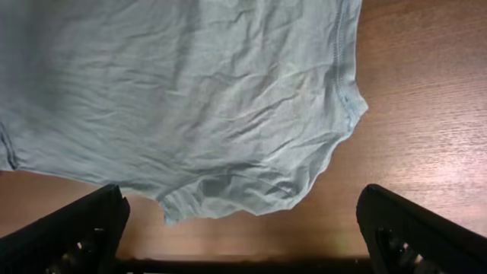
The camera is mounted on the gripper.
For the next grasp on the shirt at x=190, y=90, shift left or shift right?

Should be left.

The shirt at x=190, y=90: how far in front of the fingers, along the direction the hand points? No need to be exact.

It's 23 cm.

